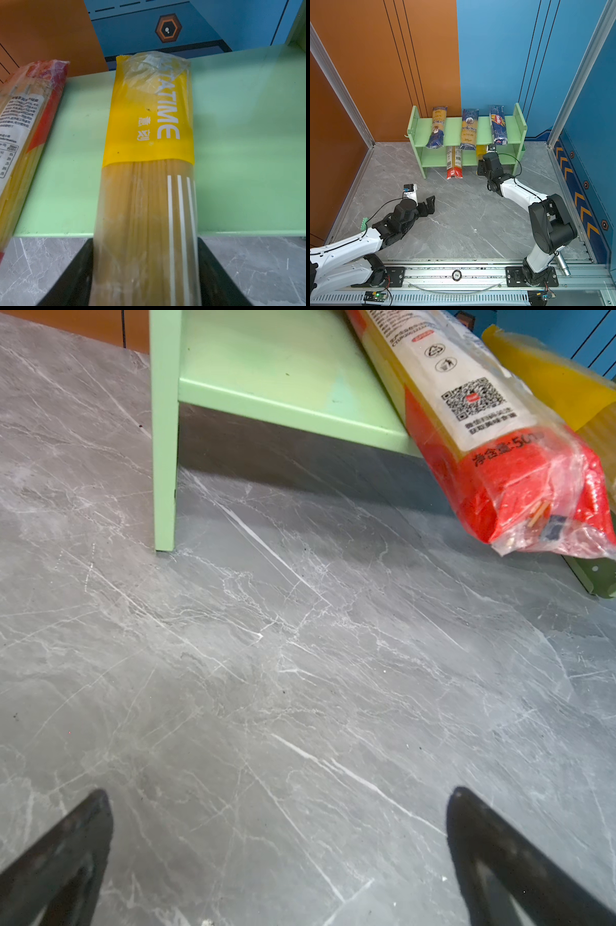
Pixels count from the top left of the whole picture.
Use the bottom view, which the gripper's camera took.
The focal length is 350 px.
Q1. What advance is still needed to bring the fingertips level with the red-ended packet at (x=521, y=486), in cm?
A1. 9.2 centimetres

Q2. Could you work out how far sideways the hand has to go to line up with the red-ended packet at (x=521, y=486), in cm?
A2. Right 10.5 centimetres

